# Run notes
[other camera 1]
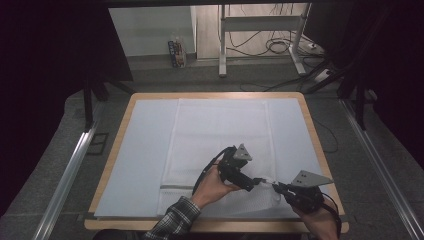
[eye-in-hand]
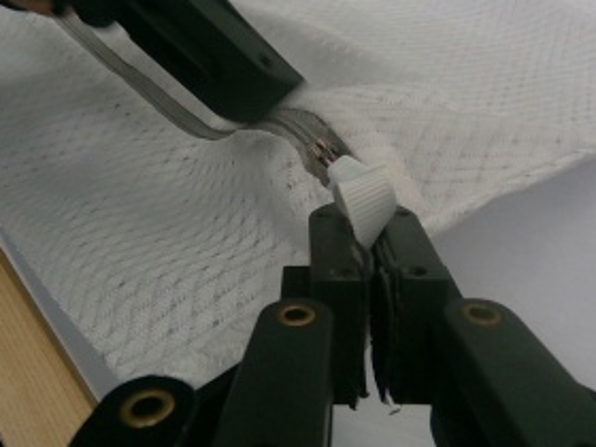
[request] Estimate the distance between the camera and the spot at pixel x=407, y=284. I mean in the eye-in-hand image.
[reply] Close to 7.8 centimetres.
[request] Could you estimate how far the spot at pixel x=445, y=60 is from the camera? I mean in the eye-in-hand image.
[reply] Close to 24.8 centimetres.
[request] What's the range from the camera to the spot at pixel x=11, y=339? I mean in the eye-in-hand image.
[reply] About 18.3 centimetres from the camera.
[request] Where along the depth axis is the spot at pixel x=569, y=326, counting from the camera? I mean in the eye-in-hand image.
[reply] 16.3 centimetres from the camera.
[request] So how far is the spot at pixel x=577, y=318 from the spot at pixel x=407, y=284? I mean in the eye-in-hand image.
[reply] Somewhere around 12.2 centimetres.
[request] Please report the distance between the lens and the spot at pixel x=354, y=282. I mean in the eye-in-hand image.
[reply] Estimated at 8.0 centimetres.
